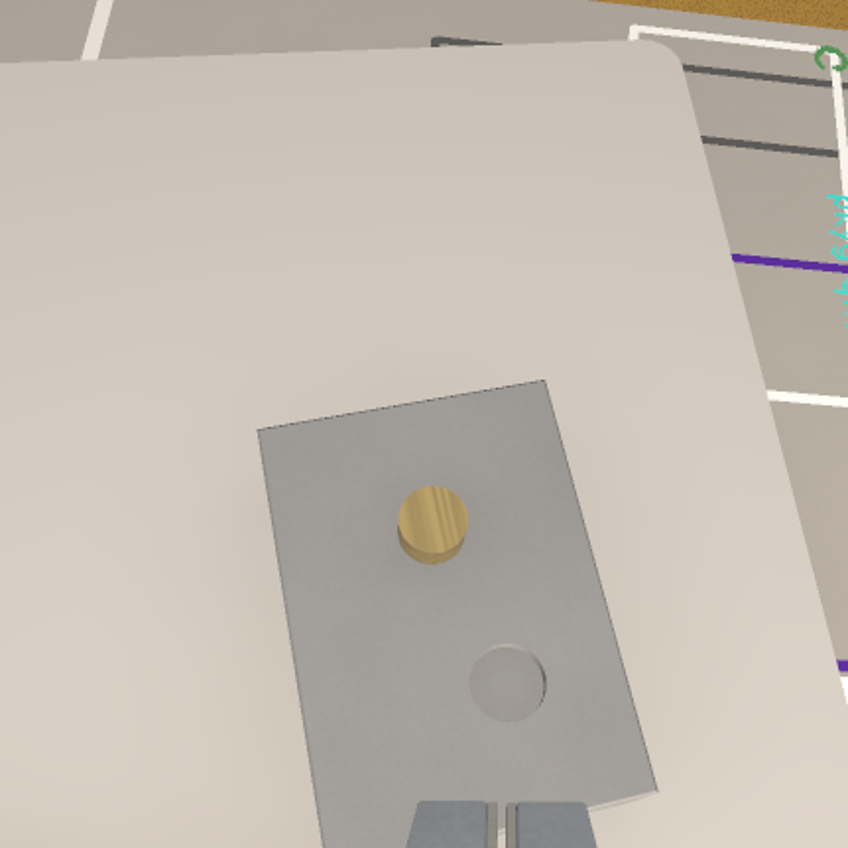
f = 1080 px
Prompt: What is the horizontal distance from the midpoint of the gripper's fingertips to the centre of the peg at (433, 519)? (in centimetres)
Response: 6 cm

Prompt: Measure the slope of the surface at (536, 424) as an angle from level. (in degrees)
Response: 0 deg

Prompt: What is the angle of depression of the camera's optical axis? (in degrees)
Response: 67 deg

